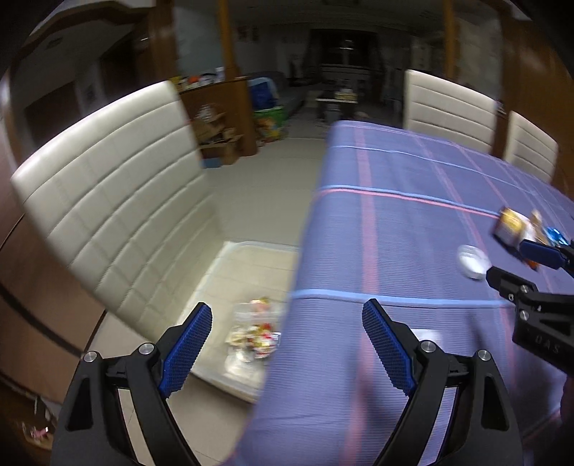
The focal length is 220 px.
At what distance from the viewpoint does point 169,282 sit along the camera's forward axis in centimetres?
45.4

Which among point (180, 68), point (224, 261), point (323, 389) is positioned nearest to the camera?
point (323, 389)

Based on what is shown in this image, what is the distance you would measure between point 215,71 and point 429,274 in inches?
105.58

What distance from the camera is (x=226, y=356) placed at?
16.70 inches

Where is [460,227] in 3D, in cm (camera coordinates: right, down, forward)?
(22.7, -2.0, 22.4)

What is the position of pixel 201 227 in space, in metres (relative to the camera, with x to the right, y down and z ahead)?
(-0.220, -0.040, 0.539)

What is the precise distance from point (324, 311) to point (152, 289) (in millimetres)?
392

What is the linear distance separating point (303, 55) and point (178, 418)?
668.2 cm

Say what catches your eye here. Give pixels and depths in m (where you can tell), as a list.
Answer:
- clear plastic bin [252,340]
- cream chair [108,200]: 0.279 m

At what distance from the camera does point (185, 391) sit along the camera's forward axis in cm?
71.4

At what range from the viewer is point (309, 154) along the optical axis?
216.0cm

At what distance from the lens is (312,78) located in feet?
15.142

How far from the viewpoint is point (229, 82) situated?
165.1 centimetres

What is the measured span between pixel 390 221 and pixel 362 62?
21.047 feet

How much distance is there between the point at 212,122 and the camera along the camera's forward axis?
1841mm

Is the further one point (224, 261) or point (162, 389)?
point (224, 261)

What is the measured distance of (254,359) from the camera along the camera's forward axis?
1.310ft

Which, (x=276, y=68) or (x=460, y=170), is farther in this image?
(x=276, y=68)
